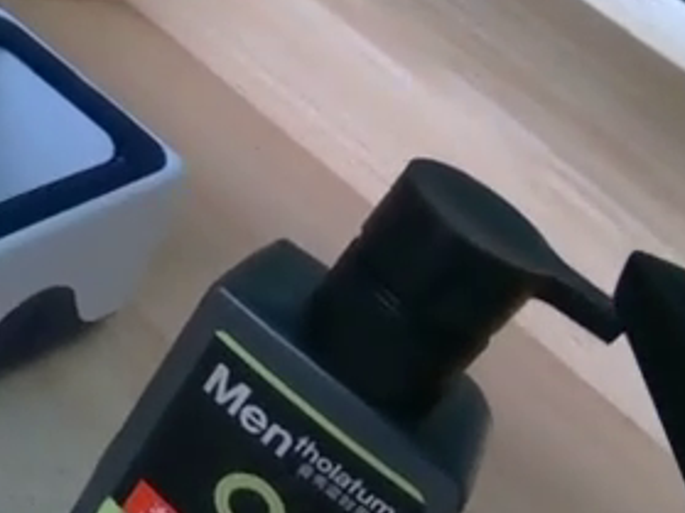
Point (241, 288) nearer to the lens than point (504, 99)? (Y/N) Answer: Y
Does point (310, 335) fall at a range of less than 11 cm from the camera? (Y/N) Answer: N
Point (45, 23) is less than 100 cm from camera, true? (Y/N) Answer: Y
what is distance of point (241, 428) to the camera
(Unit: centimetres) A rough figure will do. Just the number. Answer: 15
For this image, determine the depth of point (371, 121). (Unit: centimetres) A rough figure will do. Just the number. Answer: 48
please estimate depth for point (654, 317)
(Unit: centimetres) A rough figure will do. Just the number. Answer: 12
